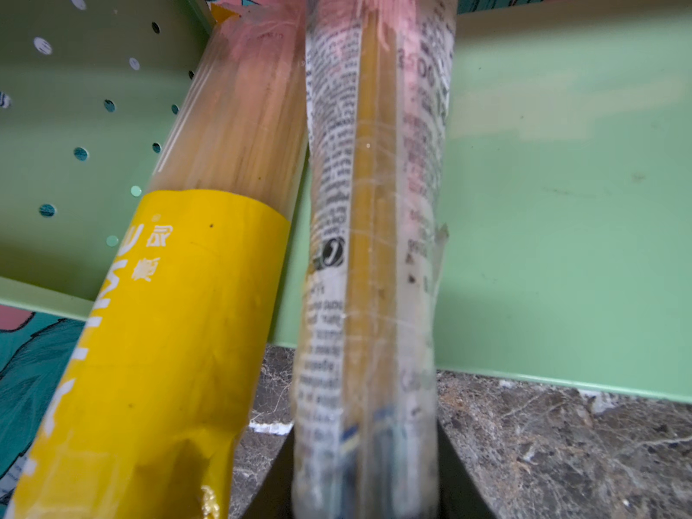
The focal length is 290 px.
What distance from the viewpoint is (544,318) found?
10.2 cm

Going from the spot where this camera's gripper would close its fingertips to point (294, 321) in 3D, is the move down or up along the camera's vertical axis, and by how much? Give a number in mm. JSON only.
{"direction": "up", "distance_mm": 23}

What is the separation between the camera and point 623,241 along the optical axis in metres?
0.102

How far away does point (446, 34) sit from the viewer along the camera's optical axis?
0.093 meters

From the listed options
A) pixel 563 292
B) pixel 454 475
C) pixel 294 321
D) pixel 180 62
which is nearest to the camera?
pixel 454 475

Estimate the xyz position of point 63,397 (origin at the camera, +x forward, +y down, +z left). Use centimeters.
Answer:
(10.0, 4.1, 8.9)

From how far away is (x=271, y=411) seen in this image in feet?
0.804

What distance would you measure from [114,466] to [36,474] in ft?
0.072

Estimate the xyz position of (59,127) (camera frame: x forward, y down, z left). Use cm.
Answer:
(14.2, -5.7, 13.1)

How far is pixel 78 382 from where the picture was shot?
10.1cm

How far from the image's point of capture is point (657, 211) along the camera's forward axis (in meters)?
0.102

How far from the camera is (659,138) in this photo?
111mm

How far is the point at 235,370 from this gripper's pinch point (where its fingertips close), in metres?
0.050

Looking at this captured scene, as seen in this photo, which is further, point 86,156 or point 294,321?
point 86,156

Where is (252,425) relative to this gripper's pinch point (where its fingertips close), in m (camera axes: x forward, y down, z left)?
(0.150, 0.077, 0.080)

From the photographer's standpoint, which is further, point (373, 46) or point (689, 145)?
point (689, 145)

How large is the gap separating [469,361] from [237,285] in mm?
91

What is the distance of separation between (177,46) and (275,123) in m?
0.114

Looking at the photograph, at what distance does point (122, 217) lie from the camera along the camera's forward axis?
6.72 inches

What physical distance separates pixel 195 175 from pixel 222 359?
7.2 cm

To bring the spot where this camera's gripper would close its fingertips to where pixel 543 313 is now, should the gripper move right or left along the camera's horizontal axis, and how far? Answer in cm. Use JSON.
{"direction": "right", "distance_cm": 6.7}

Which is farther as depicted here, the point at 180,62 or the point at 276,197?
the point at 180,62

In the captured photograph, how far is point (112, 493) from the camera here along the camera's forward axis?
0.287 feet

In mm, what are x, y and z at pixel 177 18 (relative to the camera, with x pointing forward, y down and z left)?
(191, -145, 108)

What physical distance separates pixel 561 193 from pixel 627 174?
26 millimetres

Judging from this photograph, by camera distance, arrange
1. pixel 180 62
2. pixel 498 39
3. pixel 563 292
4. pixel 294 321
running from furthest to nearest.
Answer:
pixel 180 62 > pixel 498 39 > pixel 294 321 > pixel 563 292

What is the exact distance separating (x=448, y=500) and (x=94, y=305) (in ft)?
0.428
